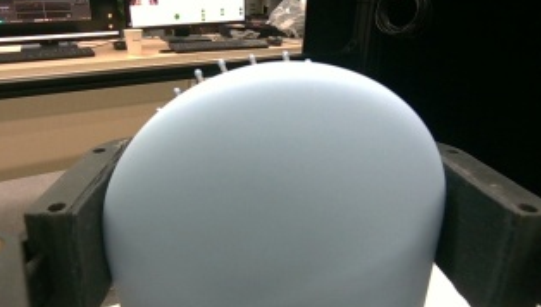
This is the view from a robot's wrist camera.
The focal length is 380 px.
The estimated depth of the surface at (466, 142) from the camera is 114.8 cm.
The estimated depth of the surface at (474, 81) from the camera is 109.7 cm.
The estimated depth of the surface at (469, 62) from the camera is 110.0 cm.
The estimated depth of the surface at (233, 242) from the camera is 7.2 cm.
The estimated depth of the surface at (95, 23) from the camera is 161.4 cm.
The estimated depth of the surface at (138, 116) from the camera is 152.8 cm.
